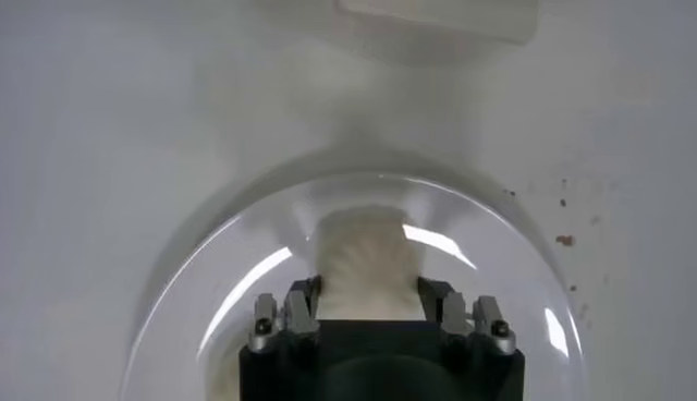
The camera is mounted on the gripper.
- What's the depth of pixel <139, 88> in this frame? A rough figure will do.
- 25 cm
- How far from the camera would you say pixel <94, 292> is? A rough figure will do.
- 24 cm
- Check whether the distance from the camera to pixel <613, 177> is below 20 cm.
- no
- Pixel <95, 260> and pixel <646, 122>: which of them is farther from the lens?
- pixel <646, 122>
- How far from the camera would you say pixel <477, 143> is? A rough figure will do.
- 28 cm
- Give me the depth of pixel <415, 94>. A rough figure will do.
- 27 cm
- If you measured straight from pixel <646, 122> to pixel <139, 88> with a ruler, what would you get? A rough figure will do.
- 39 cm
